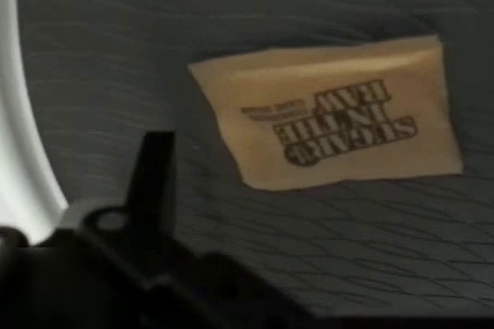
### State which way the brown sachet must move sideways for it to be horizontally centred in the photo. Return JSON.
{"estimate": "left"}

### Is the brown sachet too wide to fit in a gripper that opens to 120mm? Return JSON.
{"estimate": false}

